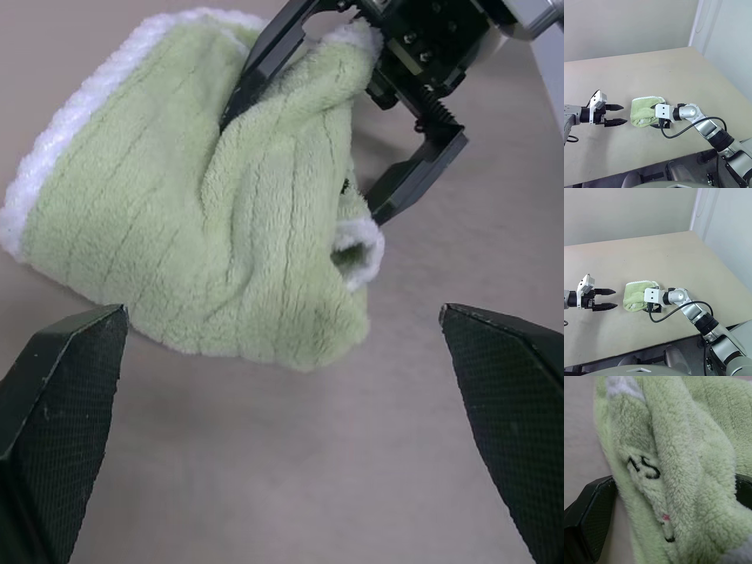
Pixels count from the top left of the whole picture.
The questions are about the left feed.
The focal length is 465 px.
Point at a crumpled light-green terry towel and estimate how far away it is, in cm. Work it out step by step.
Location: (217, 224)
Endpoints: (17, 171), (362, 196)
Size in pixels = √((362 - 17)² + (196 - 171)²) = 346 px
Real size ≈ 11.9 cm
Distance from the camera = focal length · real size / size in pixels = 465 · 11.9 / 346 = 16.0 cm
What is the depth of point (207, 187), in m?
0.15
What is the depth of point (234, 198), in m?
0.15
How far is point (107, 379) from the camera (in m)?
0.09
